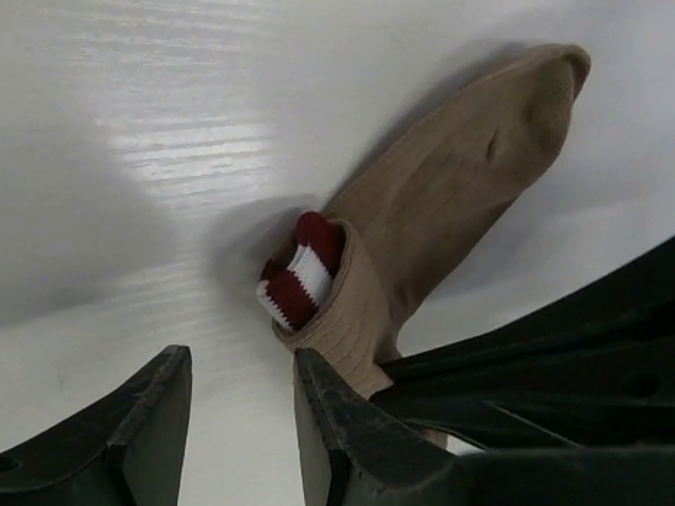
What's the approach distance from the fingertips to the tan sock in mm?
Answer: 72 millimetres.
Where's the tan sock relative to the claw, left or right?
Answer: Right.
